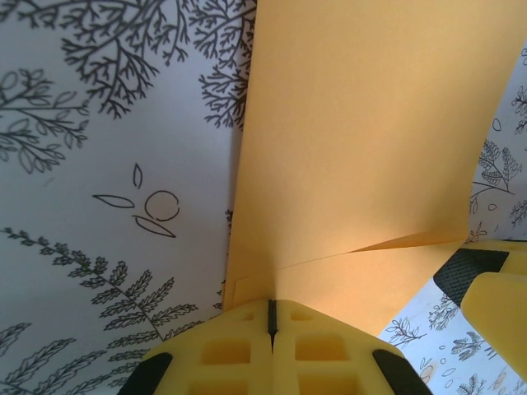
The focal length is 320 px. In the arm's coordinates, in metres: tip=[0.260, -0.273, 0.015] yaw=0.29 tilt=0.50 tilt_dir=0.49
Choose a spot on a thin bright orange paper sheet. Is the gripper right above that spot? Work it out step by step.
Thin bright orange paper sheet: at (375, 94)
Going straight down, the gripper lands at: (269, 311)
Gap right in the picture ≈ 0.032 m
Gap up in the picture ≈ 0.060 m
Picture right, in the arm's axes = (cos(yaw), sin(yaw)) = (cos(0.29), sin(0.29)) = (0.958, 0.286)
Picture up, in the arm's axes = (-sin(yaw), cos(yaw)) = (-0.286, 0.958)
Move = gap right * picture right + gap up * picture up = 0.032 * (0.958, 0.286) + 0.060 * (-0.286, 0.958) = (0.013, 0.067) m
Goal = tip + move = (0.260, -0.273) + (0.013, 0.067) = (0.273, -0.206) m
Length of the move = sqrt(0.013^2 + 0.067^2) = 0.068 m
Lined up (within 0.02 m)? 0.068 >= 0.02, so no
